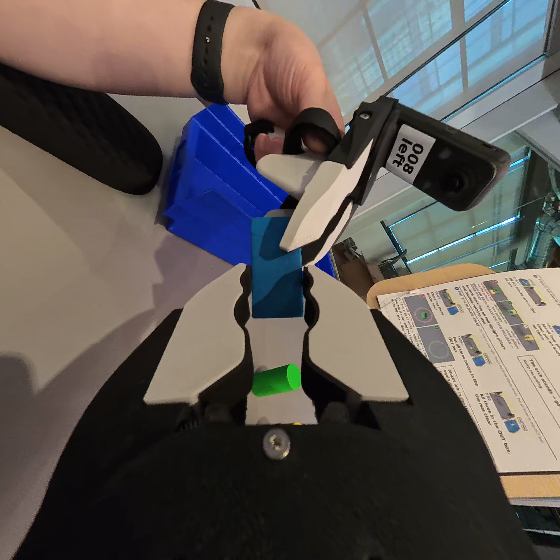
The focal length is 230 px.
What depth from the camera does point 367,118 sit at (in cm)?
13.6

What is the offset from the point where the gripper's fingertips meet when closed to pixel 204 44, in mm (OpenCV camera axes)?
(-58, -179, 40)

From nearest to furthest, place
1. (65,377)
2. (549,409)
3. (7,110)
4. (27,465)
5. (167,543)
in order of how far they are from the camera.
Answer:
(167,543), (27,465), (65,377), (7,110), (549,409)

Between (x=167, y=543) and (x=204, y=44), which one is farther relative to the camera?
(x=204, y=44)

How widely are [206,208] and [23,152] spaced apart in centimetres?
16.0

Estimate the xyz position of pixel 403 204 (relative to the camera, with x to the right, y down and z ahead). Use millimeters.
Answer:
(1753, -1071, 3326)

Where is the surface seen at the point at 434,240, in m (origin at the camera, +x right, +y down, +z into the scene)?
(3.129, -0.795, 4.761)

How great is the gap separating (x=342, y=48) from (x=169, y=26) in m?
2.88

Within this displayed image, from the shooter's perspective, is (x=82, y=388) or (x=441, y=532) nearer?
(x=441, y=532)

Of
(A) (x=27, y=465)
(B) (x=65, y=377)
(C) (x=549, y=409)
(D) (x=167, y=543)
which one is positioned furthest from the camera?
(C) (x=549, y=409)

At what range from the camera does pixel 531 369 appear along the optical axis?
1.158 feet

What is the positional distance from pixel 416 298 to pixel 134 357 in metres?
0.49

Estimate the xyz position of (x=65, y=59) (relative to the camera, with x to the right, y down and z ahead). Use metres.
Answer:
(-0.178, -0.183, 0.195)

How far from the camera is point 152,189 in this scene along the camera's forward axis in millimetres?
312

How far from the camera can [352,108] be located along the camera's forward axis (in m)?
2.62

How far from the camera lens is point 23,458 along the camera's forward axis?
145 mm

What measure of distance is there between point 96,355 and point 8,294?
0.07 metres

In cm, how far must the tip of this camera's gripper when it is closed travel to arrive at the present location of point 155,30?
21.7

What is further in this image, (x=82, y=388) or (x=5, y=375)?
(x=82, y=388)

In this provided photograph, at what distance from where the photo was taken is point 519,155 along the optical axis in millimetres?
3236

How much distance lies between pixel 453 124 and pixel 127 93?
376.0 cm

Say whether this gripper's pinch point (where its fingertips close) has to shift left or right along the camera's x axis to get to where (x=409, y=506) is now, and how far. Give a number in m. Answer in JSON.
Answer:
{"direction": "right", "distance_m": 0.025}

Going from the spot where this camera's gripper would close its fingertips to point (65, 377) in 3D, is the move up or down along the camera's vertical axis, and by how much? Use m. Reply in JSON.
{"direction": "down", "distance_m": 0.079}

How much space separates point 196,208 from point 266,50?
0.15 meters

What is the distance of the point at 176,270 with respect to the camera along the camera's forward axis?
0.29 metres

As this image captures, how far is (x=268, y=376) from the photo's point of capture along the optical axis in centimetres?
30.0

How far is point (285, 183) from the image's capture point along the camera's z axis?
13.8 cm
